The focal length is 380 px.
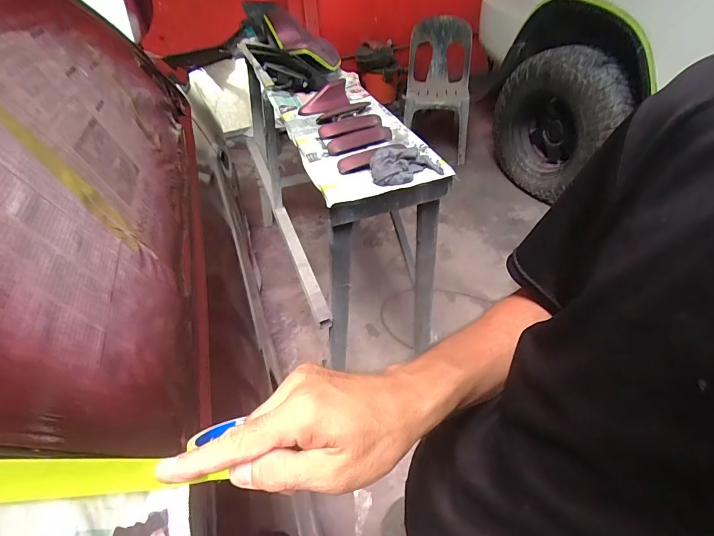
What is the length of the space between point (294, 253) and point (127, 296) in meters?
0.795

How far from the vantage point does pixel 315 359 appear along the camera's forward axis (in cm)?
141.6

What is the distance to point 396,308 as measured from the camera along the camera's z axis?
1.664 metres

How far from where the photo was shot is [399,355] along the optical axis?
1551 millimetres

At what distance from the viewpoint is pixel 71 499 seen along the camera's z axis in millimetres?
202

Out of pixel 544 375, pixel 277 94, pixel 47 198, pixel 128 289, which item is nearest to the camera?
pixel 544 375

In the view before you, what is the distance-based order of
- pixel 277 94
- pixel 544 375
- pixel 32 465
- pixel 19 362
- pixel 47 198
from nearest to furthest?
pixel 32 465
pixel 19 362
pixel 544 375
pixel 47 198
pixel 277 94

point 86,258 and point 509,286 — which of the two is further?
point 509,286

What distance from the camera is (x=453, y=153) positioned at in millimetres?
2041

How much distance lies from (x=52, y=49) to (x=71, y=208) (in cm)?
25.5

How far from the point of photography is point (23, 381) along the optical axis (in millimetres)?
221

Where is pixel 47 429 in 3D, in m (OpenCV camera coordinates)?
(-0.172, 0.089, 0.219)

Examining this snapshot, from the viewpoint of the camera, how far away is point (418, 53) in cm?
177.7

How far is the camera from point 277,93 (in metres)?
1.045

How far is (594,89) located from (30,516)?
5.543ft

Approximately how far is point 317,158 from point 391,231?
111.7 cm

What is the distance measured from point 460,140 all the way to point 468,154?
4.18 inches

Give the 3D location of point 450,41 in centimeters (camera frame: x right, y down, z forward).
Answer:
(39.8, -96.7, 159.5)

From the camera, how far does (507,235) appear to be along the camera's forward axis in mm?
1807

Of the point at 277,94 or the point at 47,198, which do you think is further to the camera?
the point at 277,94

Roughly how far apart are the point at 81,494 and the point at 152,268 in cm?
25.7

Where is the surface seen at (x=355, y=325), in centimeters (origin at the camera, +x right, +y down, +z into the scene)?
(-0.5, 24.1, 162.3)

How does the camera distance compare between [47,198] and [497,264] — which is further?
[497,264]
